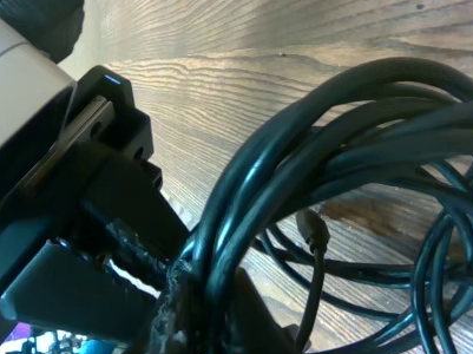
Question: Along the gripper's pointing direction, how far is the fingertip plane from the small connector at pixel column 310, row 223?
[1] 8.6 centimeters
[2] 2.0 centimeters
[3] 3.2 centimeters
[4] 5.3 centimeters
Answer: 1

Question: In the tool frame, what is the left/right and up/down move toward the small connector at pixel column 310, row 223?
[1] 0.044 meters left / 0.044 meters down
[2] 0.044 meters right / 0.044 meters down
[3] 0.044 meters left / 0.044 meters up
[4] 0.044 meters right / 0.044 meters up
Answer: 2

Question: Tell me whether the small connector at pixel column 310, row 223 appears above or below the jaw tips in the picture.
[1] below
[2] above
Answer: 2

